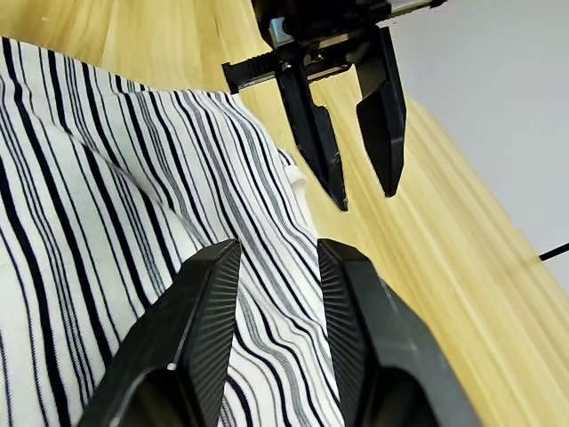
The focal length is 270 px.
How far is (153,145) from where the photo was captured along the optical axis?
189 millimetres

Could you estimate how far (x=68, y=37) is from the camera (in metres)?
0.201

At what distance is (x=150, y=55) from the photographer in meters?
0.249

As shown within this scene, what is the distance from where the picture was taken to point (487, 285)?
1.269 feet

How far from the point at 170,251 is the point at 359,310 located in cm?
12.3

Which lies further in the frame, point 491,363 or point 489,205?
point 489,205

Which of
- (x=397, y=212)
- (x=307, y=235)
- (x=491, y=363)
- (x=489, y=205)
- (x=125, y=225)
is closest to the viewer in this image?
(x=125, y=225)

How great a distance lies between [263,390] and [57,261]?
116mm

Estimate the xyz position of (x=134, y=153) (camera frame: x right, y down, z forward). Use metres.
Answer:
(-0.098, -0.050, 0.178)

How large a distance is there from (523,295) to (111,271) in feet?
1.906

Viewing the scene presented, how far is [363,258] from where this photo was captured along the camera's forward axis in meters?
0.075

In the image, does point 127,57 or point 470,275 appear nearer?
point 127,57

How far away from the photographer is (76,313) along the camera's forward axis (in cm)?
11.5

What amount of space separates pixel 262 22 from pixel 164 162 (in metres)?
0.105

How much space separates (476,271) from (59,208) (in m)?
0.473

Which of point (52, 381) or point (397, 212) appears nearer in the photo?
point (52, 381)

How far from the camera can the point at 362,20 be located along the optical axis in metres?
0.138

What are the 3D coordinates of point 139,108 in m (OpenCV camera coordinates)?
(-0.105, -0.088, 0.197)

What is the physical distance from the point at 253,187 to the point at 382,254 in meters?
0.151

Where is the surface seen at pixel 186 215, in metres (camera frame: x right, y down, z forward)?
(-0.064, -0.009, 0.176)

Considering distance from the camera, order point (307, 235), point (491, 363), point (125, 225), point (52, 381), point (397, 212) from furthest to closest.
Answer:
point (397, 212), point (491, 363), point (307, 235), point (125, 225), point (52, 381)

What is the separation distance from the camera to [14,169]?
0.426 feet

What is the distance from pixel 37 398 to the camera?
9.4 cm
